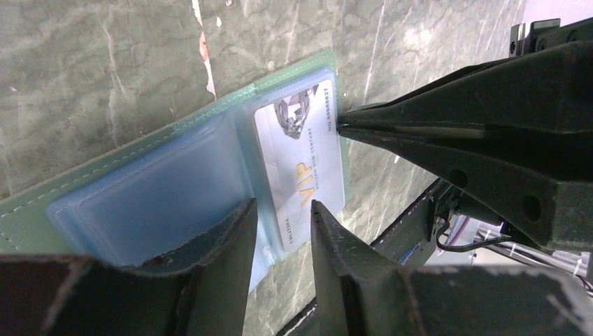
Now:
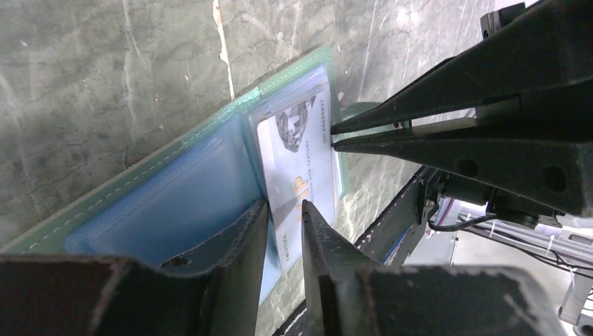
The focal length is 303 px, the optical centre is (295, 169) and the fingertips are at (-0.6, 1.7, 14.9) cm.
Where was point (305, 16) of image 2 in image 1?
[299, 43]
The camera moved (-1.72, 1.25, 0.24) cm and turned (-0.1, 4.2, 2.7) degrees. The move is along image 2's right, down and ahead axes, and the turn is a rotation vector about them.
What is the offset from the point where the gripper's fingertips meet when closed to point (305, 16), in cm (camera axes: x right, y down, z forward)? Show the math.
Same point in image 1: (299, 43)
Lens distortion: small
With the camera's turn undone = (299, 43) rotated by (0.1, -4.2, -2.7) degrees = (271, 43)
Parallax in x = 271 - 305 = -34 px
Pixels from centre = 271 - 295 = -24 px
Depth = (focal length * move right - pixels from centre * move ahead) / parallax = (303 * (-1.72) - (-24) * 0.24) / (-34) = (-521.16 - (-5.76)) / (-34) = -515.4 / (-34) = 15.2 cm
Right of the camera = (x - centre x) * depth / focal length = (305 - 295) * 15.2 / 303 = 0.5 cm
Down from the camera = (y - centre y) * depth / focal length = (16 - 169) * 15.2 / 303 = -7.7 cm
From the fingertips = (right, down, depth) - fingertips = (0.5, -7.7, 15.2) - (-0.6, 1.7, 14.9) = (1.1, -9.4, 0.3) cm
Between the fingers? no
